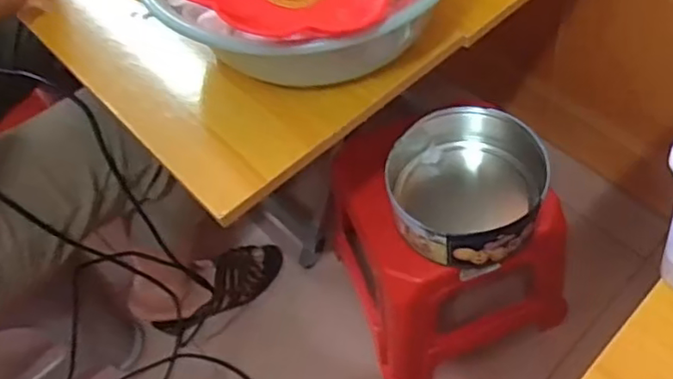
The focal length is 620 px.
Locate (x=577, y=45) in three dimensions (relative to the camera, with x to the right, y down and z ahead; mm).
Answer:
(371, -222, 911)

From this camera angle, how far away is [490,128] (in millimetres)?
725

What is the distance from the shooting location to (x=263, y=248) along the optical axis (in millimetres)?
1084

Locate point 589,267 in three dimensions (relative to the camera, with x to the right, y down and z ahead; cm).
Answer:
(39.4, 12.2, 92.4)

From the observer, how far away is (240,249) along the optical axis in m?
1.080

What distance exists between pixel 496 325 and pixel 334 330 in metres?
0.285

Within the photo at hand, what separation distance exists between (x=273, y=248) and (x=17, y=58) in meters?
0.461

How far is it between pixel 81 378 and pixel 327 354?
0.349 m

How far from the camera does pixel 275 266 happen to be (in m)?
1.087

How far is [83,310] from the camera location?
924 millimetres

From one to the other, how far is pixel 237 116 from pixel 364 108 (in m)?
0.124

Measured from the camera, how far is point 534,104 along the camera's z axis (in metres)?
1.059

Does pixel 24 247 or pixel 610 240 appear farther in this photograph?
pixel 610 240

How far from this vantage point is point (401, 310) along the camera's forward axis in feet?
2.534

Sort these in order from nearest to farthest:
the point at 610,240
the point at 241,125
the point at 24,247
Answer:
the point at 241,125, the point at 24,247, the point at 610,240

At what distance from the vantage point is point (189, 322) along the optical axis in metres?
1.000

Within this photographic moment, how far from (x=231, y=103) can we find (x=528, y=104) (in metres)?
0.628

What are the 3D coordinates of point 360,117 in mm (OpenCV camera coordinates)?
(24, -69, 595)

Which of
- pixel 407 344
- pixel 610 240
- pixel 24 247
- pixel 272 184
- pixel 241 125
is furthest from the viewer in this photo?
pixel 610 240

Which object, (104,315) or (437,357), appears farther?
(104,315)

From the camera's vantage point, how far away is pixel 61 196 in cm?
75.2

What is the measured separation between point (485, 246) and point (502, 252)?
0.023 meters

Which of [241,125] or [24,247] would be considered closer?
[241,125]
